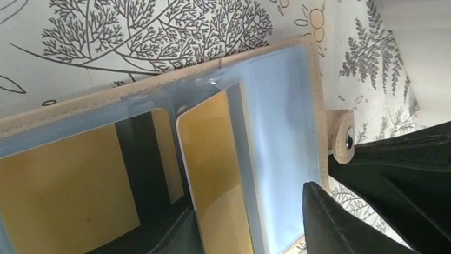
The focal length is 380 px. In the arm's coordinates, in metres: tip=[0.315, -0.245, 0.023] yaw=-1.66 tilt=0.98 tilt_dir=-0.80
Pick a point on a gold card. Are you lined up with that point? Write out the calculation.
Gold card: pixel (203, 123)
Going straight down, the gripper lands at: (243, 182)
Gap right in the image ≈ -0.024 m
Gap up in the image ≈ 0.028 m
Image right, in the arm's axes = (cos(yaw), sin(yaw)) = (cos(-1.66), sin(-1.66)) = (-0.089, -0.996)
Image up, in the arm's axes = (-sin(yaw), cos(yaw)) = (0.996, -0.089)
Move = gap right · image right + gap up · image up = -0.024 · (-0.089, -0.996) + 0.028 · (0.996, -0.089) = (0.030, 0.021) m
New position = tip + move = (0.315, -0.245) + (0.030, 0.021) = (0.345, -0.224) m
Distance to move = √(0.030² + 0.021²) = 0.037 m
Lined up (within 0.02 m)? 0.037 ≥ 0.02, so no
